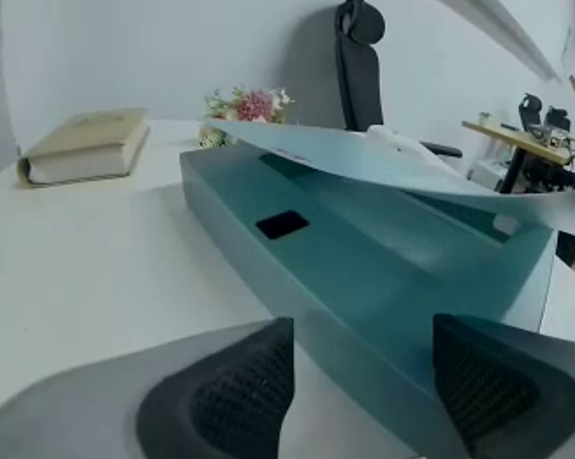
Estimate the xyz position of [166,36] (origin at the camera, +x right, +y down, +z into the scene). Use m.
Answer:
(-0.360, -0.501, 0.607)

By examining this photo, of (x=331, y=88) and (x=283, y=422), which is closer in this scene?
(x=283, y=422)

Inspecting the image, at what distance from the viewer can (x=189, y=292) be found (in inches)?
8.09

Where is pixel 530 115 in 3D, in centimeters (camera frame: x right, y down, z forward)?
(200.7, -93.4, 147.7)

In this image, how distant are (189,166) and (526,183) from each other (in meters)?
2.501

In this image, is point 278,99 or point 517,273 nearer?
point 517,273

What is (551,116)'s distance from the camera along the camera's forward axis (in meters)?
2.248

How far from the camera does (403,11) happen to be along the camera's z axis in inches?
32.42

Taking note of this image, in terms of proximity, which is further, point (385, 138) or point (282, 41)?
point (282, 41)

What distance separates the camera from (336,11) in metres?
0.677

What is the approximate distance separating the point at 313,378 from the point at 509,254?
0.444 feet

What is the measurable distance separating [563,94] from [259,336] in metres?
4.587

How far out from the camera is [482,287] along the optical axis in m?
0.106

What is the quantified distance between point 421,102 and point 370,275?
1.432 m

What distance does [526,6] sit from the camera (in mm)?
910

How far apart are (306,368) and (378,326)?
0.066 metres

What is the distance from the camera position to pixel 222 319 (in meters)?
0.188

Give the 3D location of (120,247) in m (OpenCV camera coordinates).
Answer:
(-0.156, 0.019, 0.242)

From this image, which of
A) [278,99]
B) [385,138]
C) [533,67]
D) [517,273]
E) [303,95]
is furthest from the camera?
[533,67]

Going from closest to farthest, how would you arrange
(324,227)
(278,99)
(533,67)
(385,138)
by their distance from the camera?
(324,227) < (278,99) < (385,138) < (533,67)

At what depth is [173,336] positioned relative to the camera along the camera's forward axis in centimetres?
17.5

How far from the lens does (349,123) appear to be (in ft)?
2.241

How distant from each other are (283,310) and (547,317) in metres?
0.231
